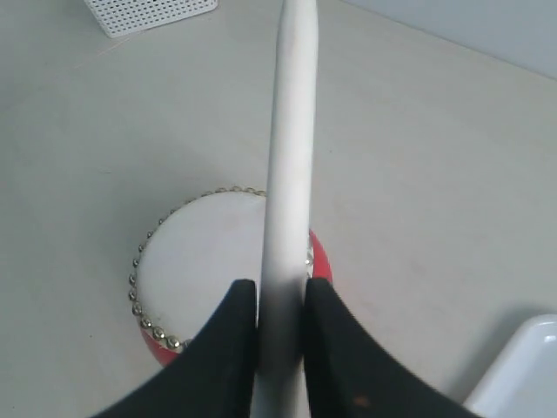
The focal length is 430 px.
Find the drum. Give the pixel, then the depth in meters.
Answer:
(205, 261), 0.281 meters

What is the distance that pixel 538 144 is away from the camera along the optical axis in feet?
1.43

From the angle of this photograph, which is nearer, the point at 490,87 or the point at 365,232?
the point at 365,232

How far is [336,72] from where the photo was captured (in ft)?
1.93

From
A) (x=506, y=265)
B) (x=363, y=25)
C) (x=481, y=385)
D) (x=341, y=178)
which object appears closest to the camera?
(x=481, y=385)

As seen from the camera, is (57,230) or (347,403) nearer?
(347,403)

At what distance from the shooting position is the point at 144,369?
1.166 ft

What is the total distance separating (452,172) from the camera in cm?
43.3

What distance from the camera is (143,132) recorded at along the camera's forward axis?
57.4 cm

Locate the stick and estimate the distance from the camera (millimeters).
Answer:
(291, 130), 112 millimeters

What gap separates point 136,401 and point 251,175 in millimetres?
424

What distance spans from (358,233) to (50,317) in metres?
0.30

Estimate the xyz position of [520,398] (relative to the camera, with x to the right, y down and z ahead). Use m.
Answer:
(0.164, 0.140, 0.292)

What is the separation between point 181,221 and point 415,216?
222 mm

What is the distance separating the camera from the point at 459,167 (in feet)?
1.43

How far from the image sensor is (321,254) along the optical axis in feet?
0.97

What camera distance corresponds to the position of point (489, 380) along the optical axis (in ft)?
0.98

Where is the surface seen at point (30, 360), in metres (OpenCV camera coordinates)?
(-0.217, 0.149, 0.381)
